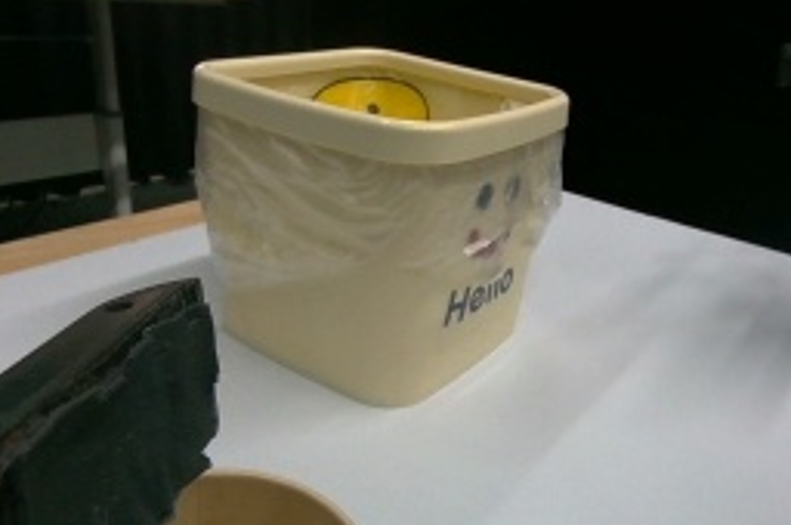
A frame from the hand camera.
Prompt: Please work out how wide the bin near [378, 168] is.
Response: Side to side, the width of the bin near [378, 168] is about 18.7 centimeters.

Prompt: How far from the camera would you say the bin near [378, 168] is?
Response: Relative to the camera, the bin near [378, 168] sits at a depth of 28.5 centimeters.

